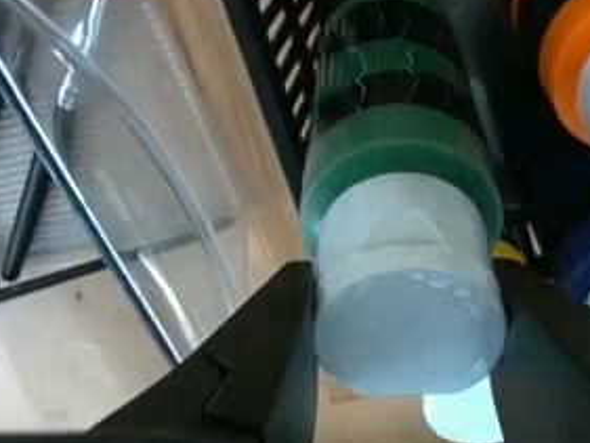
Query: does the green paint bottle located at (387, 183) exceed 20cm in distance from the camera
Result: Nope
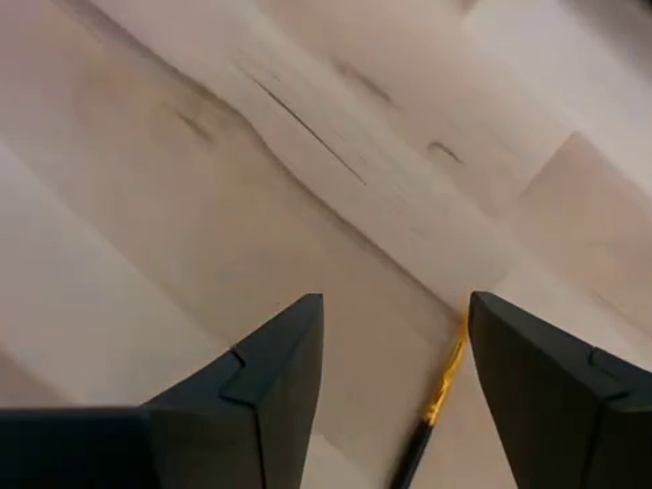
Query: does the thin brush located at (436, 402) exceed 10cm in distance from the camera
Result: Yep
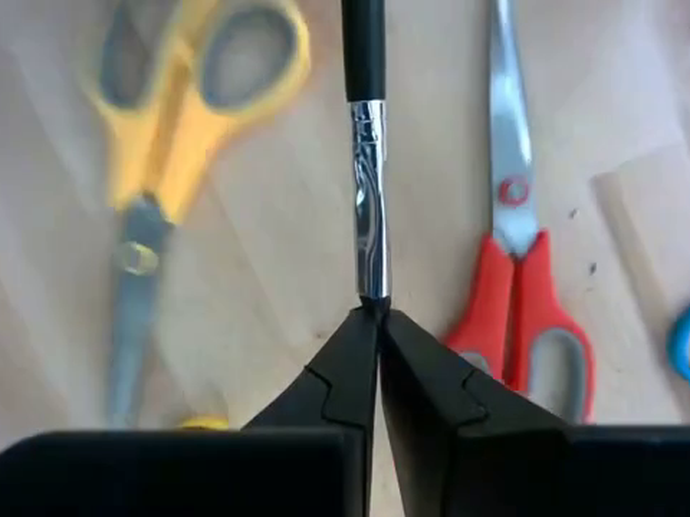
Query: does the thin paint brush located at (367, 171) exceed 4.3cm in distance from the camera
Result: Yep
